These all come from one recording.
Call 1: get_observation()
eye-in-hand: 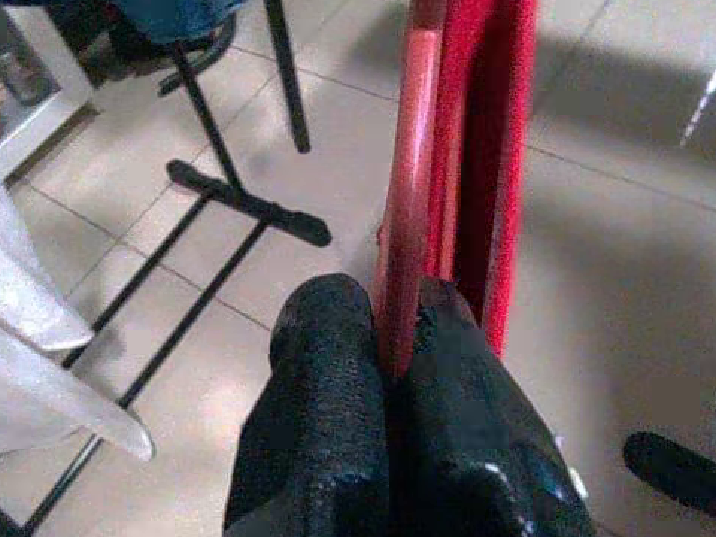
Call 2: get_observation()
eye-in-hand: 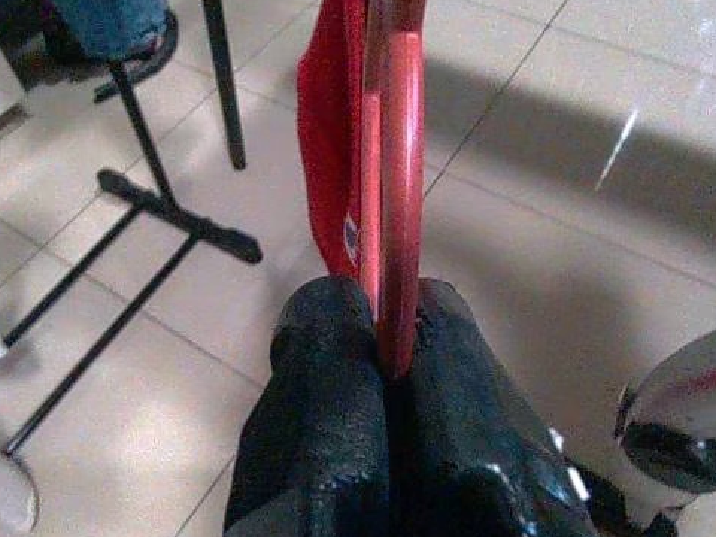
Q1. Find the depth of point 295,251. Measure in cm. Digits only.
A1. 106.7

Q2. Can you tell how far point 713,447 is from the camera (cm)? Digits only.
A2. 52.1

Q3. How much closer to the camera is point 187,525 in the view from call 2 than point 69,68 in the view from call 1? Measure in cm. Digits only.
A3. 34.3

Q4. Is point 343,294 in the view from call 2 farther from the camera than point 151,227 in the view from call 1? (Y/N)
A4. N

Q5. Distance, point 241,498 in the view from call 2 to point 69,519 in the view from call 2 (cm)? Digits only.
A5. 91.7

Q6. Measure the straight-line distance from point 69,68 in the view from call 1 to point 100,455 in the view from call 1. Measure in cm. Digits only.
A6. 76.4

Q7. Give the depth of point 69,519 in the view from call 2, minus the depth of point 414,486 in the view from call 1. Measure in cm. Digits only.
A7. 76.3

